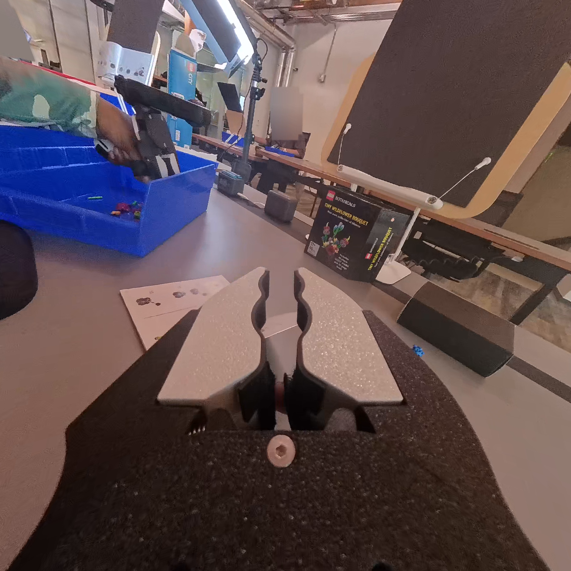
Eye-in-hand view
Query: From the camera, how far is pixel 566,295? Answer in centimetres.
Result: 326.6 centimetres
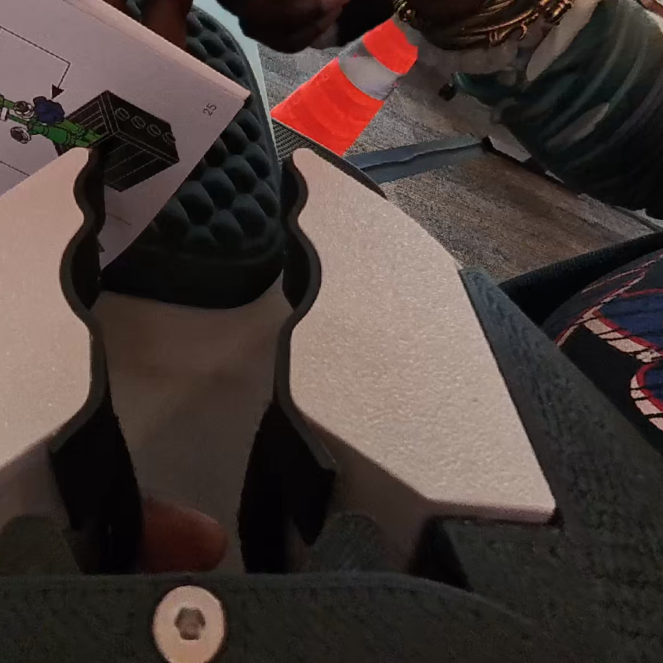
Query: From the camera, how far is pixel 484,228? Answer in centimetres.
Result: 213.2 centimetres
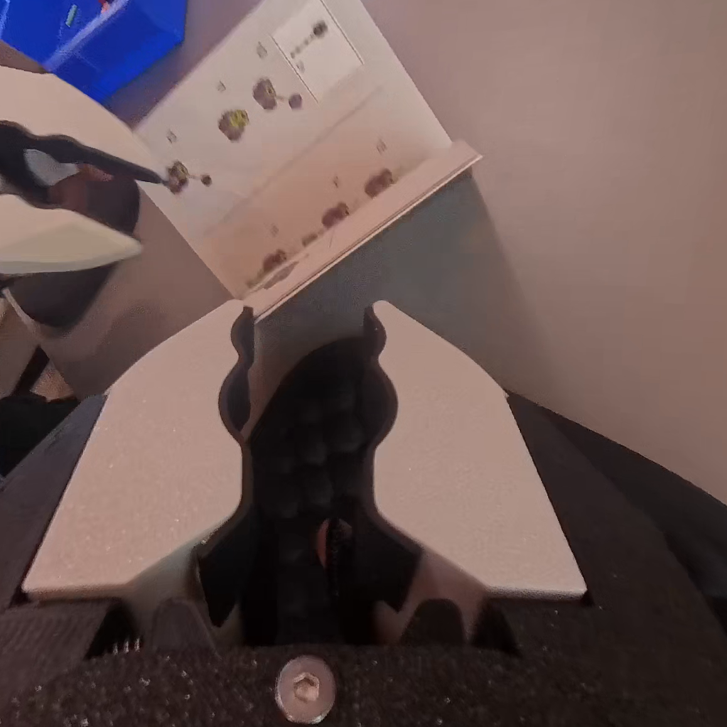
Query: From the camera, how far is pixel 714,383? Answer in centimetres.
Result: 15.9 centimetres
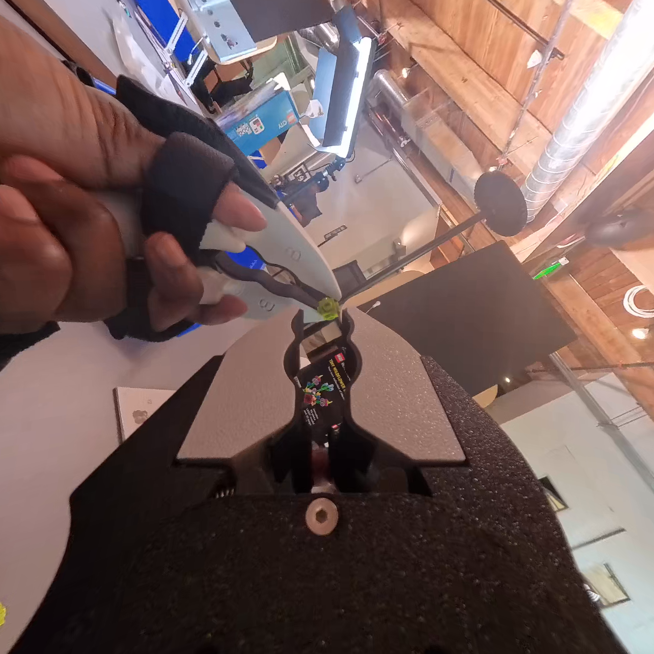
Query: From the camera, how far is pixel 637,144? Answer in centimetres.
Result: 125.7 centimetres
